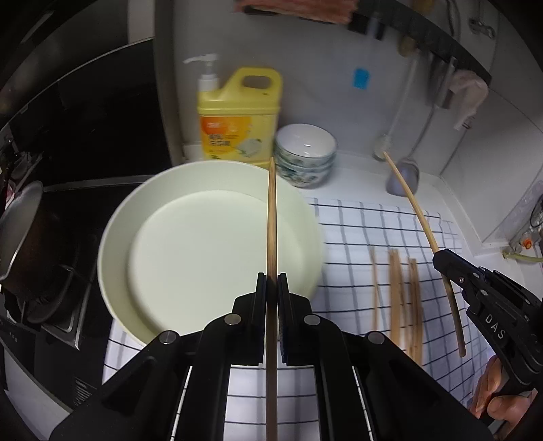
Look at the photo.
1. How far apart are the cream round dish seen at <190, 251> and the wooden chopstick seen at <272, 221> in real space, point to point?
About 7.0 in apart.
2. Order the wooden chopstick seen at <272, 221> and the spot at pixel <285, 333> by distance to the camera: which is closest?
The spot at pixel <285, 333> is nearer.
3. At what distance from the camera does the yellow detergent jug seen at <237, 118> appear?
Close to 12.0 in.
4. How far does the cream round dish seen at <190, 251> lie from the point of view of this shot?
Close to 11.0 in.
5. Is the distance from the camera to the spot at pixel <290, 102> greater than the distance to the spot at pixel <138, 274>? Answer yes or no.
Yes
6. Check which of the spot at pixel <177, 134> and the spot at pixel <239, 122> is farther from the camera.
The more distant is the spot at pixel <177, 134>.
